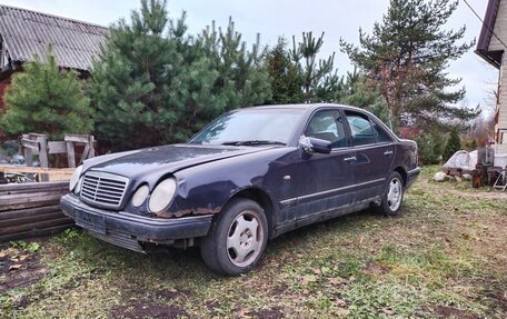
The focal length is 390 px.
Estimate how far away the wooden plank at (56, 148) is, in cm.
566.8
